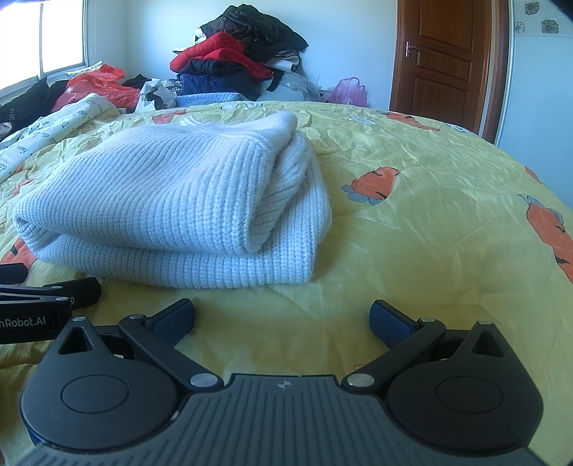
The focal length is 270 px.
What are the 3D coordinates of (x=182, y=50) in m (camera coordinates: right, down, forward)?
(-0.798, -1.490, 1.617)

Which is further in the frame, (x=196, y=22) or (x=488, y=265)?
(x=196, y=22)

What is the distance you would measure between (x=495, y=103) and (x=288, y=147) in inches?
54.61

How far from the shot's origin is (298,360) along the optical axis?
11.5 cm

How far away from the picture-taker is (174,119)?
51.0 cm

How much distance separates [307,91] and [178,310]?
1919 mm

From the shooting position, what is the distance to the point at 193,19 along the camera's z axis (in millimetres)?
1737

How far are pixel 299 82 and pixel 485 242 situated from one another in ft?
5.995

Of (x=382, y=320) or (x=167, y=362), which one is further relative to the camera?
(x=382, y=320)

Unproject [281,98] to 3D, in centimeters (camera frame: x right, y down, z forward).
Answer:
(-1.5, -94.7, 163.5)

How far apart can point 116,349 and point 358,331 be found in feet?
0.360

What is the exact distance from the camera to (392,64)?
5.797 feet

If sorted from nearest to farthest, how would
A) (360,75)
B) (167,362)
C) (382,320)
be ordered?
(167,362), (382,320), (360,75)

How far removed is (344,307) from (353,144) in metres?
0.292

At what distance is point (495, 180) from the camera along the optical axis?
29.9 cm

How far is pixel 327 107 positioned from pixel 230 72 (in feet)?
3.792

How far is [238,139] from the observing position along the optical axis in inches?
6.34

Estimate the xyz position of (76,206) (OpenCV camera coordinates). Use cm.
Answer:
(-12.6, -2.0, 12.6)

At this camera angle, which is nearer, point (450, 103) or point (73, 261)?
point (73, 261)

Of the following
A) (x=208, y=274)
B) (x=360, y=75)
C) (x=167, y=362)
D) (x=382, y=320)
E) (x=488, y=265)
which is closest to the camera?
(x=167, y=362)

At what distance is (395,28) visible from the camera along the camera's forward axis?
1.562 m

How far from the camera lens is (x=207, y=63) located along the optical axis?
134.8 centimetres

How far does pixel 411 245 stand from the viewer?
181mm
